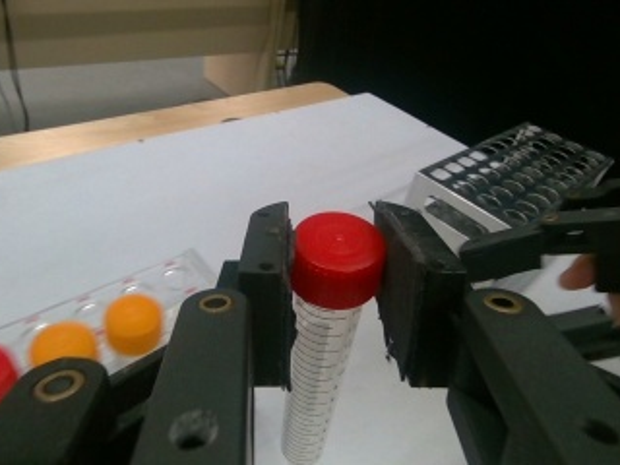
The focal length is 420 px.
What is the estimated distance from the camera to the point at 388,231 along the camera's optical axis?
0.332 feet

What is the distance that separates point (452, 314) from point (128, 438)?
2.31 inches

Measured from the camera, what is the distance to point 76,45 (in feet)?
4.451

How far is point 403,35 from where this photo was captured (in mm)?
1216

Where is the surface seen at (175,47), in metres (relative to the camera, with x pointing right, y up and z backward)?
(-0.515, 0.707, -1.578)

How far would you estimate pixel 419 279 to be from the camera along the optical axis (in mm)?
80

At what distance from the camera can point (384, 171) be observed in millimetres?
513

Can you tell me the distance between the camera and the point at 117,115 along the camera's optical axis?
1.811 m

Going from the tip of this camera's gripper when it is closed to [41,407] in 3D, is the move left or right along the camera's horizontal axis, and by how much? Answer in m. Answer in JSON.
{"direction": "left", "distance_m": 0.038}

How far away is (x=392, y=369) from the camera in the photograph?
30.1 centimetres

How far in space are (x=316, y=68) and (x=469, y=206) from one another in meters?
1.325

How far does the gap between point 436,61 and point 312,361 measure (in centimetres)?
118.7

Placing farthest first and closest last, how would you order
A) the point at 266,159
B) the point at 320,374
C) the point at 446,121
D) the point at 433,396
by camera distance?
the point at 446,121 → the point at 266,159 → the point at 433,396 → the point at 320,374

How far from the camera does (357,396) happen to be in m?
0.279

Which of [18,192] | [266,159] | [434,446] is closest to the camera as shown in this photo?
[434,446]

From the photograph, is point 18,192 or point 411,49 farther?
point 411,49

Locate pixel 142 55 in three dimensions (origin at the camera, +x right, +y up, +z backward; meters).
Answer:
(-0.618, 0.654, -1.515)

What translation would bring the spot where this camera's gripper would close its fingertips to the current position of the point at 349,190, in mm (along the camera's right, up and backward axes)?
(40, 53, -353)

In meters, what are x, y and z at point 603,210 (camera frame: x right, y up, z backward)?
(0.138, 0.011, -0.204)

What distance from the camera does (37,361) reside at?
0.129 m

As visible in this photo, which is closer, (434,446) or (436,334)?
(436,334)

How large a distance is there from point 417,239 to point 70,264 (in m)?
0.305

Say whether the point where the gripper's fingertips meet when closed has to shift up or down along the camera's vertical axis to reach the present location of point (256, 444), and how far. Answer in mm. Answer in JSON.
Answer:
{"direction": "down", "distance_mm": 115}

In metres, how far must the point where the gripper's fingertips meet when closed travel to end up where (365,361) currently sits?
0.208

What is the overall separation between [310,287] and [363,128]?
0.527 meters

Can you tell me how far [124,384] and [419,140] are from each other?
585 mm

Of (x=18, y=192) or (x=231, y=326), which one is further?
(x=18, y=192)
